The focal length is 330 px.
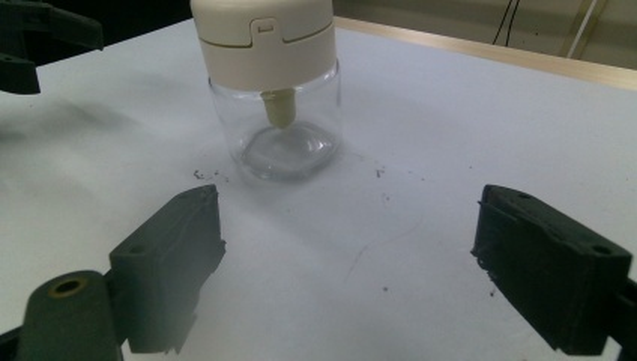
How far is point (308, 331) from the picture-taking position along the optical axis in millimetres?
151

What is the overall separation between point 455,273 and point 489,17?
145.2 centimetres

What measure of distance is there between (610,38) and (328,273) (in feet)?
4.88

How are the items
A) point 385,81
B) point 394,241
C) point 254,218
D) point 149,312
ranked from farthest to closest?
point 385,81
point 254,218
point 394,241
point 149,312

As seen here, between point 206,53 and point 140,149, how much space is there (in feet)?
0.43

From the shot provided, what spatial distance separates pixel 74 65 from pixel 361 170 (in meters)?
0.43

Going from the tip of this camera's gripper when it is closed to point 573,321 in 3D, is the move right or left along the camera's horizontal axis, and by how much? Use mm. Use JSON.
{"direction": "right", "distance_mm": 42}

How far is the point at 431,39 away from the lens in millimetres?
463

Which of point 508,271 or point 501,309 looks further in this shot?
point 501,309

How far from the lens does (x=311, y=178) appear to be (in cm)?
22.9

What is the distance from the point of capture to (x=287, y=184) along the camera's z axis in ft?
0.74

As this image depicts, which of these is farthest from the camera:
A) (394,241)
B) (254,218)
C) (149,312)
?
(254,218)

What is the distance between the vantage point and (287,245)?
18.8 cm

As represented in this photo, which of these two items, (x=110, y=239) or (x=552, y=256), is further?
(x=110, y=239)

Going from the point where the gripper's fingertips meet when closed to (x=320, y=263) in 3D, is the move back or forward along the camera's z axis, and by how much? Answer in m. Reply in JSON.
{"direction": "forward", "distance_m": 0.065}

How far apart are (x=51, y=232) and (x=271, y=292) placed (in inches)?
6.08

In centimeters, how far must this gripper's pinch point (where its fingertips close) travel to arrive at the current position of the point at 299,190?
11.1

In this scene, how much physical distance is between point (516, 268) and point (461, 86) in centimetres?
27.2

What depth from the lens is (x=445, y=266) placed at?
0.17 meters

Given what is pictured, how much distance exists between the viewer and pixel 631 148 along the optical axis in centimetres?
22.6

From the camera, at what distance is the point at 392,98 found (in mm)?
302

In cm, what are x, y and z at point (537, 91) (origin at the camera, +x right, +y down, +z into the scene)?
(20.0, -8.1, 29.5)

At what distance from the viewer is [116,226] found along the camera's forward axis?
0.21 metres

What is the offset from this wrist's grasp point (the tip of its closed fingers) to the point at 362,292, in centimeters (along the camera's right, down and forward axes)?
(1.4, 5.0, 5.1)

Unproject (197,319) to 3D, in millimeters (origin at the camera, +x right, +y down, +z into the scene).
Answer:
(-59, 68, 159)

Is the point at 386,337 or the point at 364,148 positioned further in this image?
the point at 364,148

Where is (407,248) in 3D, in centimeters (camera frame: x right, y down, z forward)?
(5.0, 3.8, 18.0)
